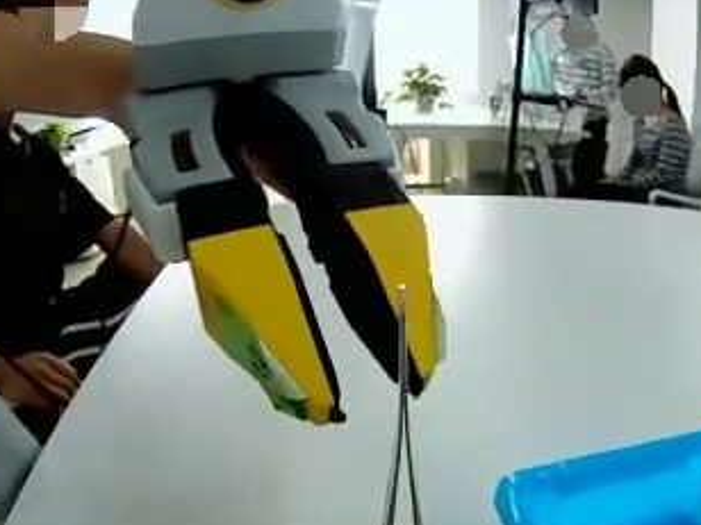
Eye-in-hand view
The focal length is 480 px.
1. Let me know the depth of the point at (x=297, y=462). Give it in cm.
23.6 cm.
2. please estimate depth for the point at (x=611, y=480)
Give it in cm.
15.5 cm.
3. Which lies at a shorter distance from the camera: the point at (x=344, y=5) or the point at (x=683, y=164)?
The point at (x=344, y=5).
